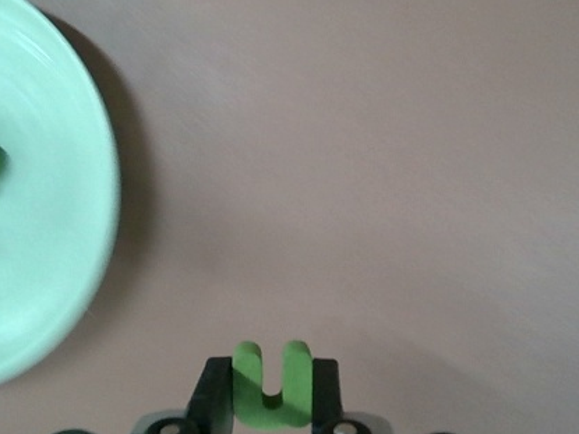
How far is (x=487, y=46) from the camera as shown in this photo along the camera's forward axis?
9.58 inches

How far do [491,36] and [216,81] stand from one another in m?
0.130

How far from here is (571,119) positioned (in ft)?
0.790

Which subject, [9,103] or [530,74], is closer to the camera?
[530,74]

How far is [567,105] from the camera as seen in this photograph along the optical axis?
241 mm

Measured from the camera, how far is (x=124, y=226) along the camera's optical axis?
269mm

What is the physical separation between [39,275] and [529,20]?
26.4 centimetres

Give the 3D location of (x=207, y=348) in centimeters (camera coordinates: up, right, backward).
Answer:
(-6.4, -4.0, -26.8)

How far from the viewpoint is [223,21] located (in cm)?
25.7

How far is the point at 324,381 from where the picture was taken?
14.6 centimetres

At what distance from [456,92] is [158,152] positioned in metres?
0.145

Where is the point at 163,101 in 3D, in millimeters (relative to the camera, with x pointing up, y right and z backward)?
(56, -61, -263)

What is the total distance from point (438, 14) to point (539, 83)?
2.19 inches

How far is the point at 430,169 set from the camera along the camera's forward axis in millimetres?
250

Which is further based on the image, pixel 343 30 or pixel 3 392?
pixel 3 392

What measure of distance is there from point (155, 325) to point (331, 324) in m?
0.087

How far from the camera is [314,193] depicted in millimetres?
257

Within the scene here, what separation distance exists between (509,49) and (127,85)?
7.15 inches

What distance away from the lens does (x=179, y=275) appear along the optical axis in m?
0.267

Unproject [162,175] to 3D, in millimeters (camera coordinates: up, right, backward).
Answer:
(20, -62, -265)
